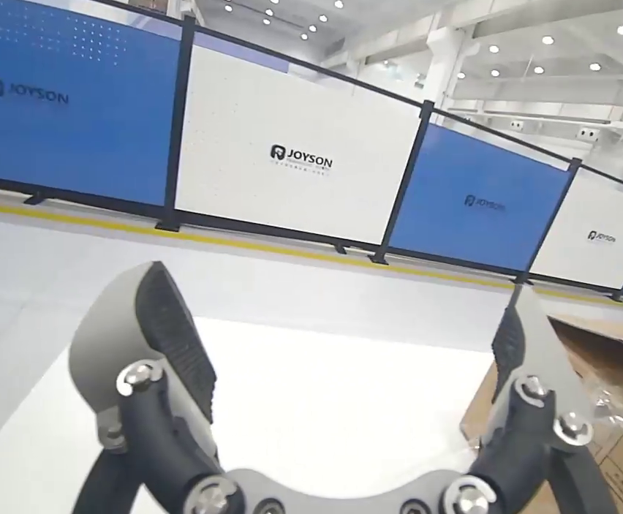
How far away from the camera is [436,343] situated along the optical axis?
1.807 metres

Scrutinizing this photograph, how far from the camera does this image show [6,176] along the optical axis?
6.536 feet

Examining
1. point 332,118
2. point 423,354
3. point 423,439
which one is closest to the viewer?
point 423,439

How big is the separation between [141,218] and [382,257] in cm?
168.1

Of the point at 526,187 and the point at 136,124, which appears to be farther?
the point at 526,187

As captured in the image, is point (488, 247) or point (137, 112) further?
point (488, 247)

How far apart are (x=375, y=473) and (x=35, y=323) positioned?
1.405 meters

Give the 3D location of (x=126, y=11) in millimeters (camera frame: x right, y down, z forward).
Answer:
(-929, -1226, 1801)

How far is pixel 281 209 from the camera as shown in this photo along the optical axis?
240.5 cm

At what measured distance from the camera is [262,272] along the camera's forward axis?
2070 millimetres

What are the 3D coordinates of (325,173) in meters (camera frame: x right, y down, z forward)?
(0.100, -0.556, 2.356)

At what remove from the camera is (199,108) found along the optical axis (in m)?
2.060

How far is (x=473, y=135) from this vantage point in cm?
242.8

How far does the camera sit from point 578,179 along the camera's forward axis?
270.3cm

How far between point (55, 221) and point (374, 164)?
6.301 ft

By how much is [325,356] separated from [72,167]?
2185 mm

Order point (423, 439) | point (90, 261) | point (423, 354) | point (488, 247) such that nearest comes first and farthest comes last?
1. point (423, 439)
2. point (423, 354)
3. point (90, 261)
4. point (488, 247)

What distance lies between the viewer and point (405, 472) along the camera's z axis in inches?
12.52

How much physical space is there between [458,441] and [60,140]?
236.8cm

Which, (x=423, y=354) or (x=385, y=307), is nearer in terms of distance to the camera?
(x=423, y=354)

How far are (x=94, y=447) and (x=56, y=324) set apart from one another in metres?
1.244

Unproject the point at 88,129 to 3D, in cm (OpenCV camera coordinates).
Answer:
(-121.3, -69.0, 198.1)

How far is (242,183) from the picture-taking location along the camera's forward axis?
2.285 meters
